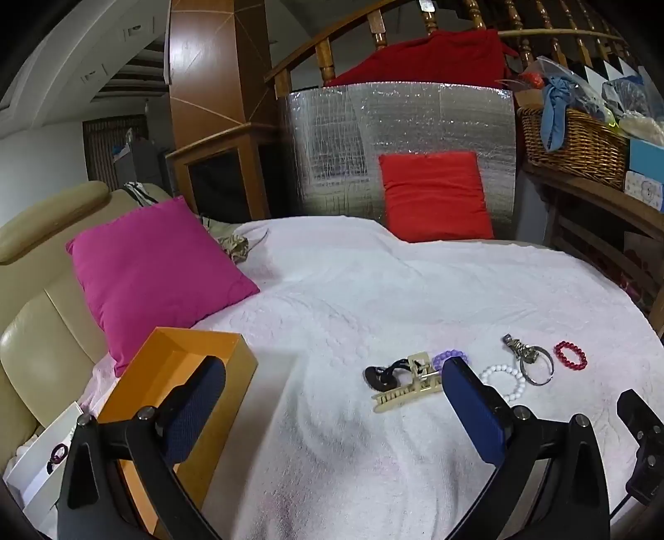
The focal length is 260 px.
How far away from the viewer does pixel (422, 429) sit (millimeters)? 241 mm
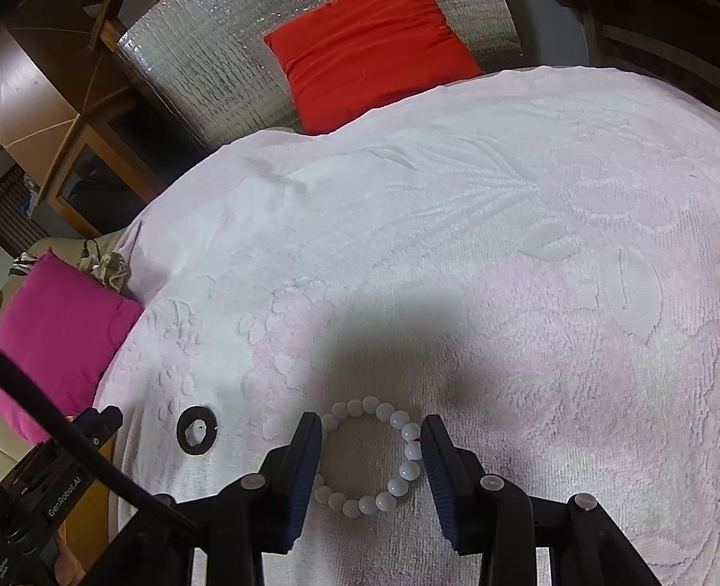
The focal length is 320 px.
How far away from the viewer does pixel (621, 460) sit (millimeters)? 88 mm
